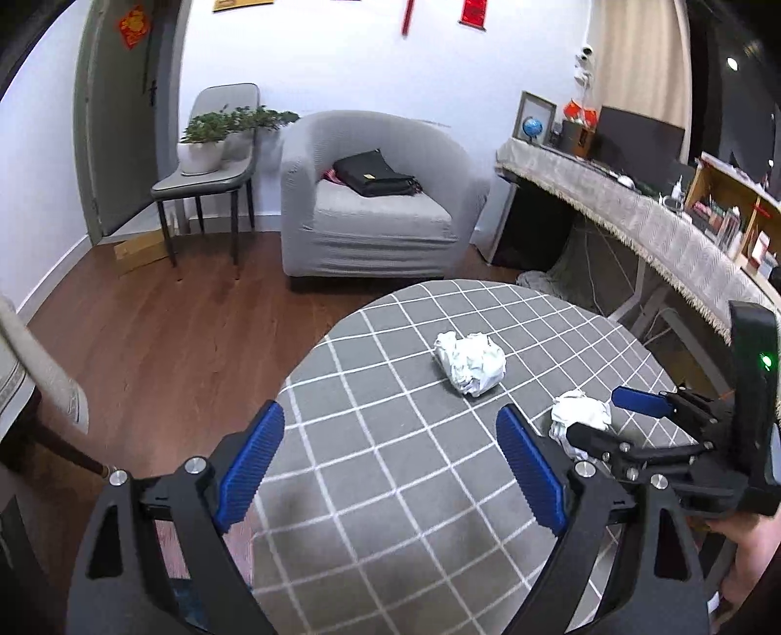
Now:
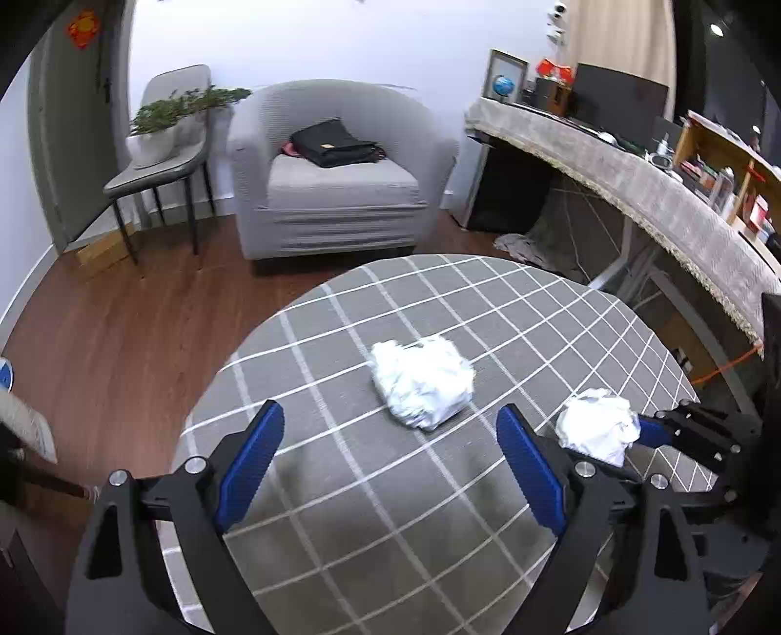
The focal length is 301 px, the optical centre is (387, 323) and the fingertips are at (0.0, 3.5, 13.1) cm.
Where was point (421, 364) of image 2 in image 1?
[471, 349]
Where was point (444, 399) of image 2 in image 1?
[487, 373]
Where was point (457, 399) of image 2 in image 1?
[495, 373]
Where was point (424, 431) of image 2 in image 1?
[471, 397]
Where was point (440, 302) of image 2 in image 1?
[478, 315]
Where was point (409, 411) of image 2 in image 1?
[463, 378]
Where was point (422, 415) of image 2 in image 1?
[472, 382]
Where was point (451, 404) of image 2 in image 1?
[491, 376]
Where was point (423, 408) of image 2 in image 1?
[473, 377]
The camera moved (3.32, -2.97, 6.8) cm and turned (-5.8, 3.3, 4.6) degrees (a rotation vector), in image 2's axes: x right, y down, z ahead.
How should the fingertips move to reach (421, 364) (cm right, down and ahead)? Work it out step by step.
In image 1: (471, 349)
Lens distortion: small
Corrected for the turn = (471, 349) rotated by (5.8, -3.3, -4.6) degrees = (453, 312)
Disparity in y = 312 − 364 = -52 px
Pixels from centre = 312 − 323 = -11 px
Depth = (focal length × move down − pixels from centre × move ahead) / disparity = (301 × (-2.97) − (-11) × 6.8) / (-52) = (-893.97 − (-74.8)) / (-52) = -819.17 / (-52) = 15.8 cm
Right of the camera = (x − centre x) × depth / focal length = (421 − 387) × 15.8 / 301 = 1.8 cm
Down from the camera = (y − centre y) × depth / focal length = (364 − 323) × 15.8 / 301 = 2.2 cm
Offset = (right, down, depth) − fingertips = (1.8, 2.2, 15.8) − (0.0, 3.5, 13.1) = (1.8, -1.3, 2.7) cm
Would the fingertips close on that exact spot? no
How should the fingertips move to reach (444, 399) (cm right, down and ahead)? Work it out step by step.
In image 1: (487, 373)
Lens distortion: small
Corrected for the turn = (487, 373) rotated by (5.8, -3.3, -4.6) degrees = (470, 334)
Disparity in y = 334 − 399 = -65 px
Pixels from centre = 334 − 323 = 11 px
Depth = (focal length × move down − pixels from centre × move ahead) / disparity = (301 × (-2.97) − 11 × 6.8) / (-65) = (-893.97 − 74.8) / (-65) = -968.77 / (-65) = 14.9 cm
Right of the camera ≈ 2.9 cm
Down from the camera ≈ 3.9 cm
Offset = (right, down, depth) − fingertips = (2.9, 3.9, 14.9) − (0.0, 3.5, 13.1) = (2.9, 0.4, 1.8) cm
Would the fingertips close on that exact spot? no
